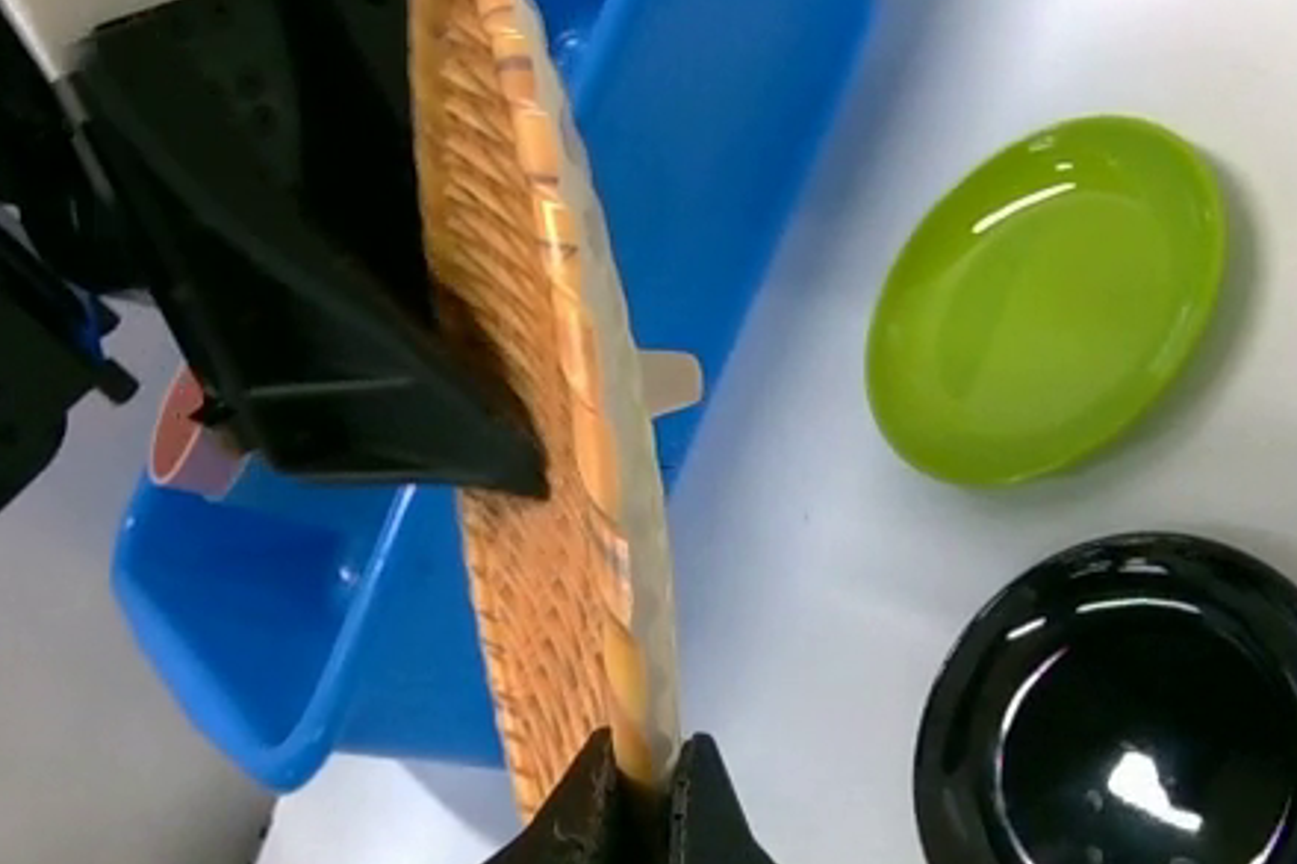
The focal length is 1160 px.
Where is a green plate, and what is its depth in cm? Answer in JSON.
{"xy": [1050, 296], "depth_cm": 44.4}
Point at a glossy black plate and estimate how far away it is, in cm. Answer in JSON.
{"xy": [1151, 732], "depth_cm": 36.9}
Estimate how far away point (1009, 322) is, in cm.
45.5
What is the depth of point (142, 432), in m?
0.76
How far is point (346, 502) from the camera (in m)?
0.77
